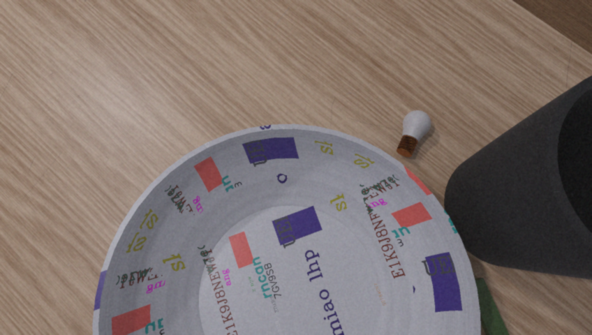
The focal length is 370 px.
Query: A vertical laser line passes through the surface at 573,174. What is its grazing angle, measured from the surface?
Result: ~3°
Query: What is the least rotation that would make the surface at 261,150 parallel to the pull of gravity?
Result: ~26°
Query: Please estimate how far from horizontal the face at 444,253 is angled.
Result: ~70°
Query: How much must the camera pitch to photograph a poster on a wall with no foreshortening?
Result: ~77°
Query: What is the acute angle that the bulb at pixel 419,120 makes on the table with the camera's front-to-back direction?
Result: ~27°
